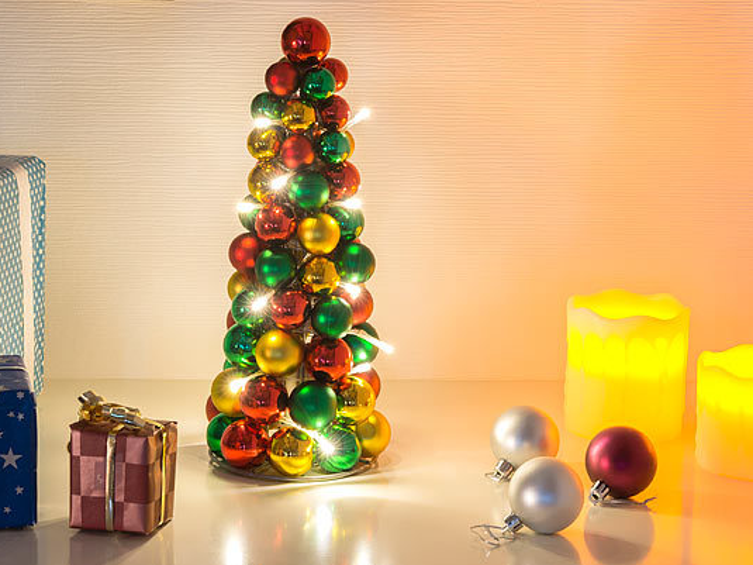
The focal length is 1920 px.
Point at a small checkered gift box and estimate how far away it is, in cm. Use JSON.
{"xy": [120, 468], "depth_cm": 121.5}
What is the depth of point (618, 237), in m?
1.553
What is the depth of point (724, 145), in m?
1.546
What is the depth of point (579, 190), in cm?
154.8
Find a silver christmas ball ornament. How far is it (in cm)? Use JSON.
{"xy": [521, 438], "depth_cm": 132.5}
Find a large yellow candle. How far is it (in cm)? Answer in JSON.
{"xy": [627, 364], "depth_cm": 140.7}
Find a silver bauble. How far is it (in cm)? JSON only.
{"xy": [546, 495], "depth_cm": 122.3}
